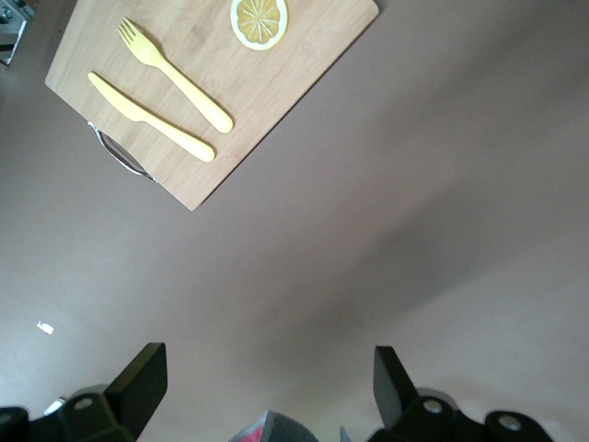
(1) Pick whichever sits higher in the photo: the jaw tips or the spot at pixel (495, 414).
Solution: In the photo, the jaw tips appear higher than the spot at pixel (495, 414).
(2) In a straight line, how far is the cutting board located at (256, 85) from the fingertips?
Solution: The fingertips are 305 mm from the cutting board located at (256, 85).
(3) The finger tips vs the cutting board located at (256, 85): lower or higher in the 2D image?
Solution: The finger tips are lower in the 2D image.
